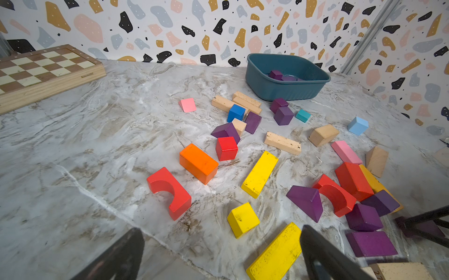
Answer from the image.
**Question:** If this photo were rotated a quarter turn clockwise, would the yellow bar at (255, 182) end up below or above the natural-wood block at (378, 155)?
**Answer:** Above

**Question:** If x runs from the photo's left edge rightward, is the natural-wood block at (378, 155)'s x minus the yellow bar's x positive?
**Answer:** Yes

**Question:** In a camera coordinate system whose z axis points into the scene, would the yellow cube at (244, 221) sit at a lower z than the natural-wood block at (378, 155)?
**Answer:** Yes

